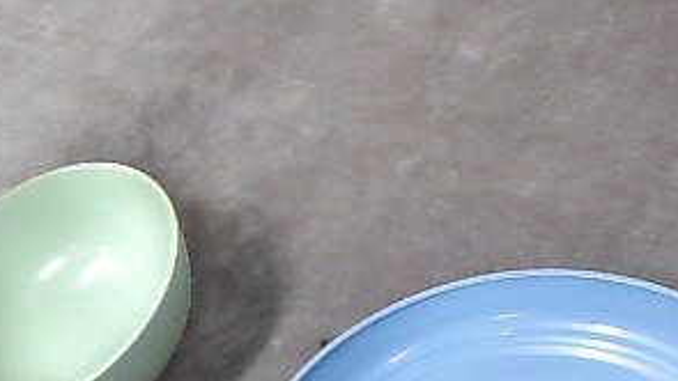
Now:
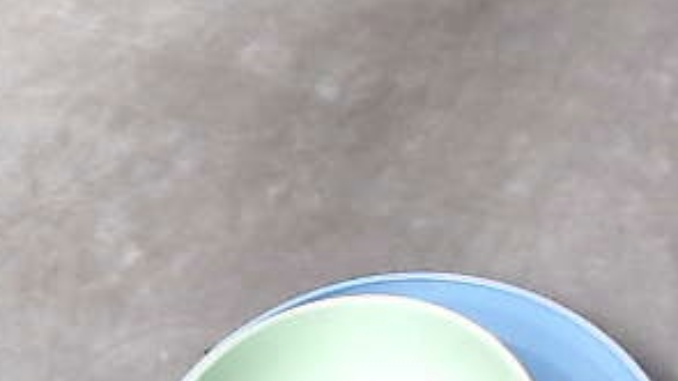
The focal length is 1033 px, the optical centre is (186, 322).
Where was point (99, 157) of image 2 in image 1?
[219, 120]
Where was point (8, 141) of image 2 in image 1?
[125, 100]
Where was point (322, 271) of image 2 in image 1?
[454, 258]
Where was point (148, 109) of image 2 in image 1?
[272, 68]
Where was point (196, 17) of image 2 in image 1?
out of view
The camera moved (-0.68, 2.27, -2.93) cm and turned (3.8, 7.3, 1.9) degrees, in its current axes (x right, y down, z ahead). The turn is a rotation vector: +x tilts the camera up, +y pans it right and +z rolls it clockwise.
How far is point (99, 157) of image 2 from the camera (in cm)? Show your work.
Same point in image 1: (219, 120)
Lens distortion: small
With the camera's turn undone = (219, 120) rotated by (-3.8, -7.3, -1.9) degrees = (82, 191)
Disparity in y = 191 - 157 = 34 px
Pixels from centre = 191 - 322 = -131 px
Depth = (focal length * move down - pixels from centre * move ahead) / disparity = (1033 * 2.27 - (-131) * (-2.93)) / 34 = (2344.91 - 383.83) / 34 = 1961.08 / 34 = 57.7 cm
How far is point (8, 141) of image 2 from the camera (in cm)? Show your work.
Same point in image 1: (125, 100)
Lens distortion: small
With the camera's turn undone = (125, 100) rotated by (-3.8, -7.3, -1.9) degrees = (-14, 172)
Disparity in y = 172 - 141 = 31 px
Pixels from centre = 172 - 322 = -150 px
Depth = (focal length * move down - pixels from centre * move ahead) / disparity = (1033 * 2.27 - (-150) * (-2.93)) / 31 = (2344.91 - 439.5) / 31 = 1905.41 / 31 = 61.5 cm
